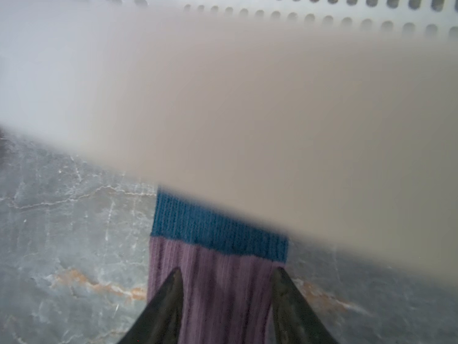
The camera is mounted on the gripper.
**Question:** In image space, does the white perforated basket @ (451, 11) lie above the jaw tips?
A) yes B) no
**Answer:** A

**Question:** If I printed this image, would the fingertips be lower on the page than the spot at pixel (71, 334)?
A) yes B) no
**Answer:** B

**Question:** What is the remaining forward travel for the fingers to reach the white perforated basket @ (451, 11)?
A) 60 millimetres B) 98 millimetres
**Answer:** A

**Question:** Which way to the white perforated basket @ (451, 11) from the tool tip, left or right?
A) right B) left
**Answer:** A

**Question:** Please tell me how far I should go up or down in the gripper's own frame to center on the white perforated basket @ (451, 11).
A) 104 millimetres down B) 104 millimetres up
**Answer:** B

